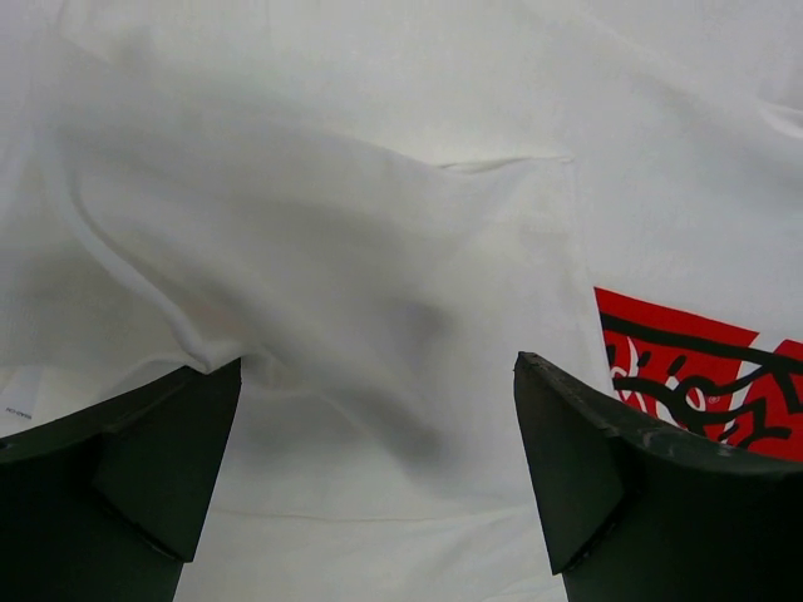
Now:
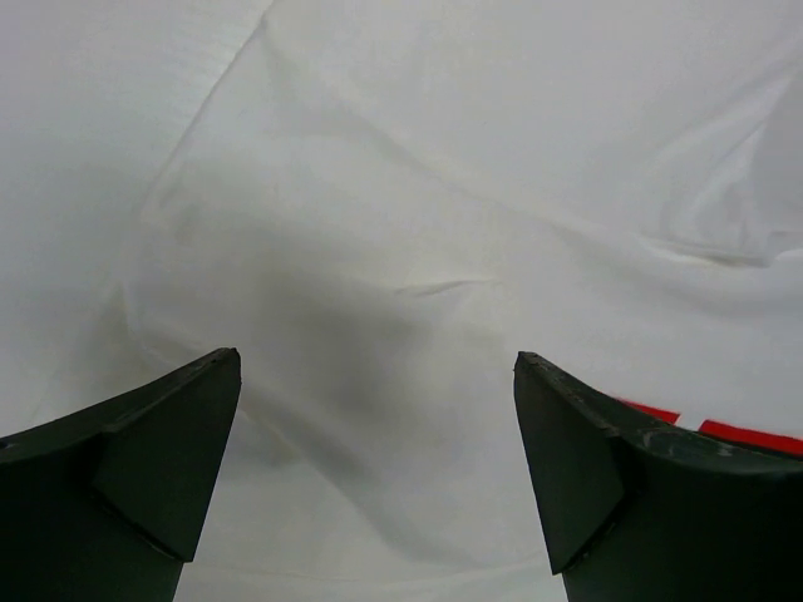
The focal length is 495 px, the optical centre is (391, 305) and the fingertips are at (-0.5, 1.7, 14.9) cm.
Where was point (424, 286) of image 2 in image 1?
[469, 163]
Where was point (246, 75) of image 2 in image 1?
out of view
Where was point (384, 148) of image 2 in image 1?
out of view
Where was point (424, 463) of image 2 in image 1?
[459, 390]
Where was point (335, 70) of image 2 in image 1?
out of view
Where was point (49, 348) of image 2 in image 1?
out of view
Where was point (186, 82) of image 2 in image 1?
out of view
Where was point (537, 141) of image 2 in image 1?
out of view
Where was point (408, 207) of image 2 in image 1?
[455, 45]
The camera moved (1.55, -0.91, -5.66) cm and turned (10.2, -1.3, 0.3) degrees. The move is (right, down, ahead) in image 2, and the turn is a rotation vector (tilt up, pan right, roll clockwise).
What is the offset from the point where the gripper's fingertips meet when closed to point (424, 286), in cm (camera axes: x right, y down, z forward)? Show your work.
Same point in image 1: (469, 163)
Lens distortion: small
Corrected for the turn = (469, 163) rotated by (-10.2, 1.3, -0.3) degrees = (477, 254)
Disparity in x = 477 − 424 = 53 px
Pixels from centre = 477 − 391 = 86 px
Depth = (focal length × move right − pixels from centre × move ahead) ÷ disparity = (495 × 1.55 − 86 × (-5.66)) ÷ 53 = (767.25 − (-486.76)) ÷ 53 = 1254.01 ÷ 53 = 23.7 cm
Right of the camera = (x − centre x) × depth ÷ focal length = (424 − 391) × 23.7 ÷ 495 = 1.6 cm
Down from the camera = (y − centre y) × depth ÷ focal length = (286 − 305) × 23.7 ÷ 495 = -0.9 cm
From the fingertips = (right, down, depth) − fingertips = (1.6, -0.9, 23.7) − (-0.5, 1.7, 14.9) = (2.1, -2.6, 8.8) cm
Between the fingers? no
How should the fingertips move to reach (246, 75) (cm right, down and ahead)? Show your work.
Same point in image 1: out of view, so can't triangulate
Depth ≈ 19.5 cm
Right of the camera ≈ -5.8 cm
Down from the camera ≈ -9.2 cm
From the fingertips = (right, down, depth) − fingertips = (-5.8, -9.2, 19.5) − (-0.5, 1.7, 14.9) = (-5.3, -10.9, 4.6) cm
Between the fingers? no
